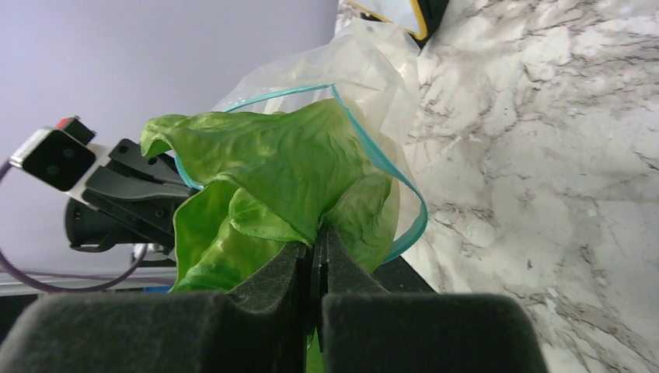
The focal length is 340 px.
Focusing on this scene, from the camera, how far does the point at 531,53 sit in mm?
276

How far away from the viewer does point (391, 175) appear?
0.165m

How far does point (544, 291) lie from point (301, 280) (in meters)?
0.245

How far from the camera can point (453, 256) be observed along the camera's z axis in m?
0.357

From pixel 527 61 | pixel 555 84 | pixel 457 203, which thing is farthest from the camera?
pixel 457 203

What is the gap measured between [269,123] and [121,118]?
673 millimetres

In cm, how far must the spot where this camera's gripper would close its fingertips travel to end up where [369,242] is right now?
2.4

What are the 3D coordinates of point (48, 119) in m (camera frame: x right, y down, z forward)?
(-0.548, -0.135, 0.643)

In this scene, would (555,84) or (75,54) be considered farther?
(75,54)

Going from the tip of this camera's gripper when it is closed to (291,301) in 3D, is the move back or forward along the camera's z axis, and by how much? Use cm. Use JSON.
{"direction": "back", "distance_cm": 8.1}

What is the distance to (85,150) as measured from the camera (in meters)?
0.284

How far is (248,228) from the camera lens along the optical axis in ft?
0.436

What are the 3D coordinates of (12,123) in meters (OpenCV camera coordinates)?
(-0.602, -0.122, 0.627)

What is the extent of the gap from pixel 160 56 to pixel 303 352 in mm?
737

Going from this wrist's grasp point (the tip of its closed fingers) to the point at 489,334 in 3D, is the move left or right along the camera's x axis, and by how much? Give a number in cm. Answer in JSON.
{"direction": "right", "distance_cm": 2.2}

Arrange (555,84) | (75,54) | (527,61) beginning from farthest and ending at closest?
1. (75,54)
2. (527,61)
3. (555,84)

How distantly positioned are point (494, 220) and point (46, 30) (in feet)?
2.590

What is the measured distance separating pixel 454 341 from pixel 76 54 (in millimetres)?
814

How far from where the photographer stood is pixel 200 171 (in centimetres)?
13.8

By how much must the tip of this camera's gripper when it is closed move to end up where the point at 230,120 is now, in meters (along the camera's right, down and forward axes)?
(-0.040, -0.050, 0.005)

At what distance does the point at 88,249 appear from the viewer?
0.334 metres

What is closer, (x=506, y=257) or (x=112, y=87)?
(x=506, y=257)

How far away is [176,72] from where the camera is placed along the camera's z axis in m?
0.686

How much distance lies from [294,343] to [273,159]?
0.266 ft

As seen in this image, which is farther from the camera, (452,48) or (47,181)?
(452,48)

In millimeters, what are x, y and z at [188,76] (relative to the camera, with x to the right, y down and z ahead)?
(-298, -233, 695)

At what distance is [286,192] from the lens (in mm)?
132
